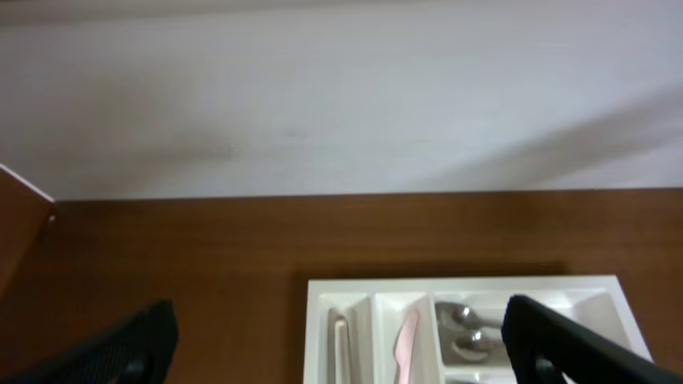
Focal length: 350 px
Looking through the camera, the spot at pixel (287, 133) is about 20.2 inches away.
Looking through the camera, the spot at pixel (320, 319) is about 19.3 inches away.
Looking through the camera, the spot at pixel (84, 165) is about 23.4 inches away.
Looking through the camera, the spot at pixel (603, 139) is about 19.7 inches away.
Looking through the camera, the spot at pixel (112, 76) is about 17.0 inches away.
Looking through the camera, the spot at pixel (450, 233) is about 23.0 inches away.
